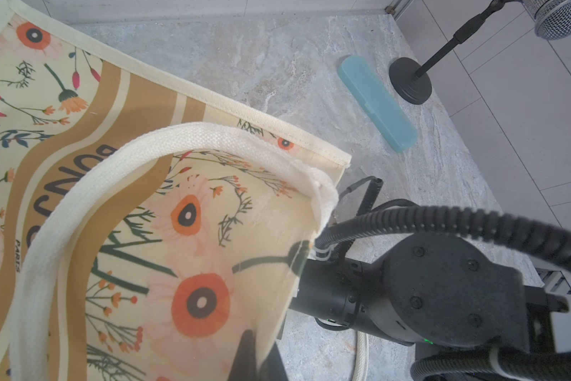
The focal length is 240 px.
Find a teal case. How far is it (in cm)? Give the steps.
Location: (359, 77)
Edges: (345, 58), (410, 147)
Span in the image = sqrt((410 - 345)**2 + (147 - 58)**2) = 110 px
Actual span ~ 22.2 cm
Depth = focal length * actual span / span in the image = 240 * 22.2 / 110 = 48.4 cm
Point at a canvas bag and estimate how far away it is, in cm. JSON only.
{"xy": [37, 105], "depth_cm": 25.6}
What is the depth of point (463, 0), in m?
0.541
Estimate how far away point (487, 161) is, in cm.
58.7
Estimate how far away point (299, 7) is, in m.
0.516
